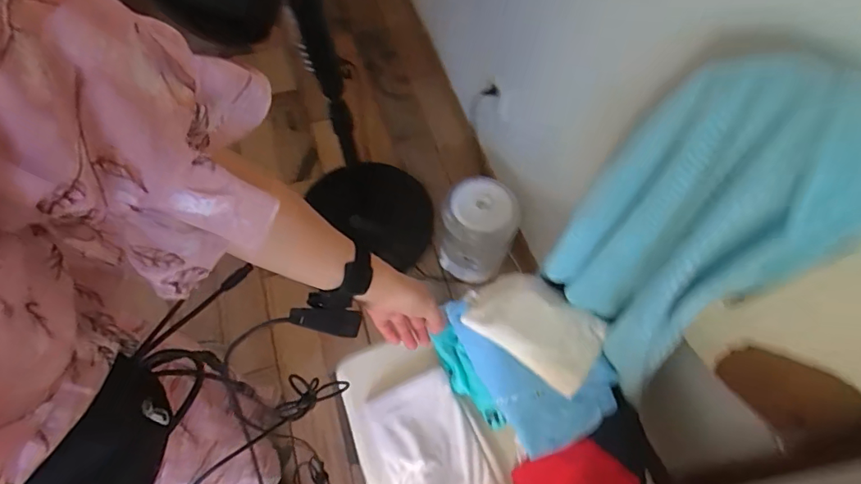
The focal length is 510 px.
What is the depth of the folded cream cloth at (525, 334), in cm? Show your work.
Endpoints: (468, 292), (588, 375)
True span: about 22.7 cm
Span in pixels = sqrt((588 - 468)^2 + (375 - 292)^2) = 146 px
Distance = focal length * true span / span in pixels = 510 * 22.7 / 146 = 79.3 cm
